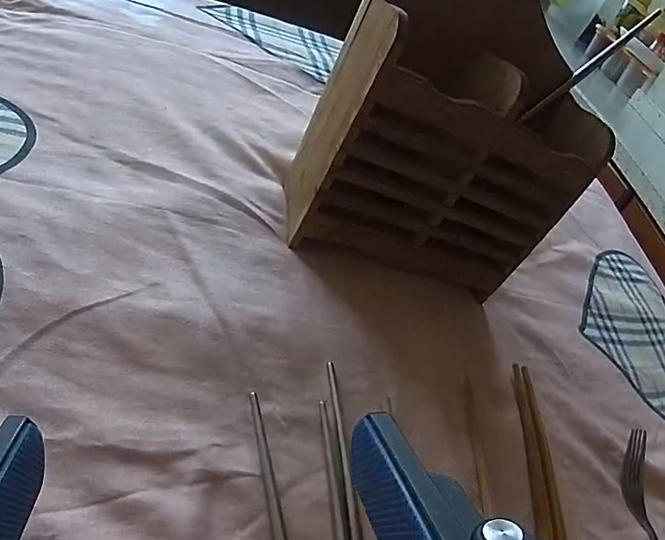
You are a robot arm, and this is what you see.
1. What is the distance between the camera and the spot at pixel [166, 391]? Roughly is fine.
0.21 m
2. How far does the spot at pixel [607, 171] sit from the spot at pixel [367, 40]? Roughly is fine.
0.61 m
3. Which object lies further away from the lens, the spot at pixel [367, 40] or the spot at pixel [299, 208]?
the spot at pixel [299, 208]
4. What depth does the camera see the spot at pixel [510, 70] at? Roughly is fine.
0.26 m
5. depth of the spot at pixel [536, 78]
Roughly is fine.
0.31 m
